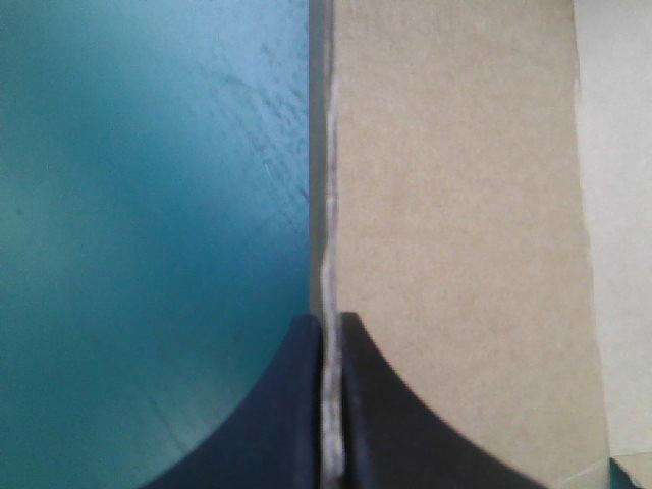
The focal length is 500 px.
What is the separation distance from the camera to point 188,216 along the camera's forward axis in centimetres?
28.0

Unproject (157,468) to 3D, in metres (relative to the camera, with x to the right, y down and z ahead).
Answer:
(-0.086, 0.131, 0.268)

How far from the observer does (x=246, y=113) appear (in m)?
0.287

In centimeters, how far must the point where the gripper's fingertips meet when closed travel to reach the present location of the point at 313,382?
3.3

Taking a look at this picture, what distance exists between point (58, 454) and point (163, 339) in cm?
8.0

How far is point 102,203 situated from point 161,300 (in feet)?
0.208

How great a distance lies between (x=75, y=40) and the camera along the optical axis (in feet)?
0.952

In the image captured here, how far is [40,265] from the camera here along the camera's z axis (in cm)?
27.8

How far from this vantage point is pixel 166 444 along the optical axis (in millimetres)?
269

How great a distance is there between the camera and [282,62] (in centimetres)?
29.0

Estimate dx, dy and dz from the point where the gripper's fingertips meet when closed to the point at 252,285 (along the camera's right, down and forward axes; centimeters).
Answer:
(-4.0, 0.5, 15.7)

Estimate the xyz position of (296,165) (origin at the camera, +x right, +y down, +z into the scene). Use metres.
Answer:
(-0.014, -0.031, 0.284)

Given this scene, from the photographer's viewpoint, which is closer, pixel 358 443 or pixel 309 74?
pixel 358 443

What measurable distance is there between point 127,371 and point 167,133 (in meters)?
0.132

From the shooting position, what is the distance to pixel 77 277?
0.278 metres

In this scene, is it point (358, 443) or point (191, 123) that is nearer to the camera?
point (358, 443)

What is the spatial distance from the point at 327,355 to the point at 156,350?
0.195 m

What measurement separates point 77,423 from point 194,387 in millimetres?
64

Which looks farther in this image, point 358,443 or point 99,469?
point 99,469

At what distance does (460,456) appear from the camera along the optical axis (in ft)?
0.208

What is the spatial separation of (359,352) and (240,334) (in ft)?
0.621

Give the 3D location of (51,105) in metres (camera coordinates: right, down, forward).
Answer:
(-0.152, -0.064, 0.286)

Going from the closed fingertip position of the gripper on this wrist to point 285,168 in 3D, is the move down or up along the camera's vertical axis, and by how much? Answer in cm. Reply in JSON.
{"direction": "up", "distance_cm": 6.0}

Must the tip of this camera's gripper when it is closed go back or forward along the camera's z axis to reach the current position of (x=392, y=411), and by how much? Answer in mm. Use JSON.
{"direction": "back", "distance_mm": 44}

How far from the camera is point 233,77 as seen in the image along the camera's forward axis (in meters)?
0.289
